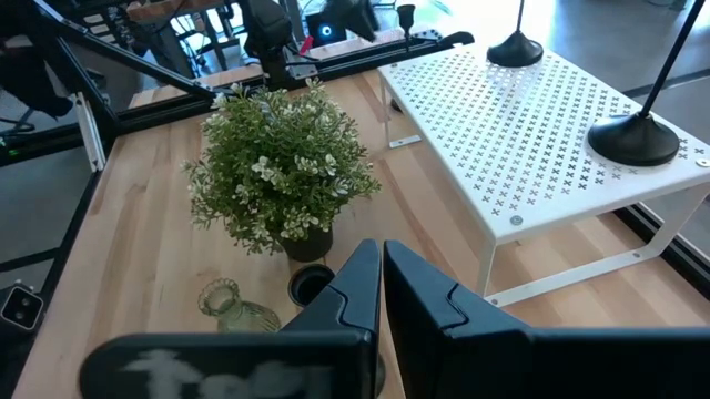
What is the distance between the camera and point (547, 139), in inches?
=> 13.8 inches.
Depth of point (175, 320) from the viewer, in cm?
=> 43.1 centimetres.
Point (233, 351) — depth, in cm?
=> 3.4 centimetres.
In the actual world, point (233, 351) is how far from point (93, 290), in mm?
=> 568 millimetres.
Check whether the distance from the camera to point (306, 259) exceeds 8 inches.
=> Yes.
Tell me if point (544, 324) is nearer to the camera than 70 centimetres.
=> Yes.
